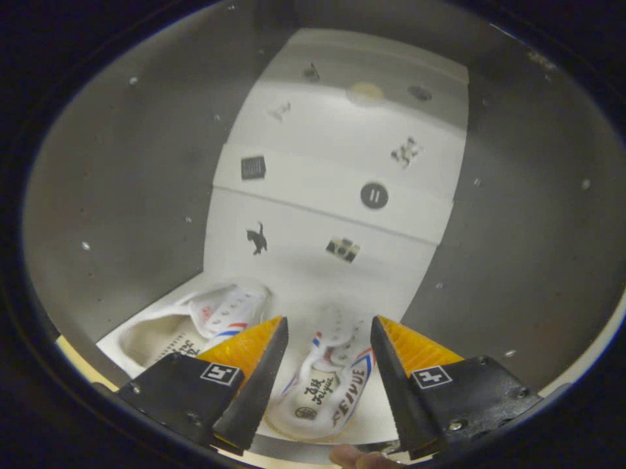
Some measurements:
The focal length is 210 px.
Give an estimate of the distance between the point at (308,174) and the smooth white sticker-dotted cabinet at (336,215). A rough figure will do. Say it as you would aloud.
seven centimetres
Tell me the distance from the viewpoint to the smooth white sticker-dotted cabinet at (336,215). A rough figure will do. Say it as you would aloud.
twenty-eight centimetres
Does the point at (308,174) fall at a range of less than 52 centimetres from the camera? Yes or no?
yes
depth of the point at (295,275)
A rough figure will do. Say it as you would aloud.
thirty centimetres
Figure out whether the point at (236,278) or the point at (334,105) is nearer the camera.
the point at (334,105)
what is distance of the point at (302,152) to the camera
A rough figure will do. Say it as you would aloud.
twenty-seven centimetres
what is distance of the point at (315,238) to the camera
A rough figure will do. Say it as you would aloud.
twenty-nine centimetres
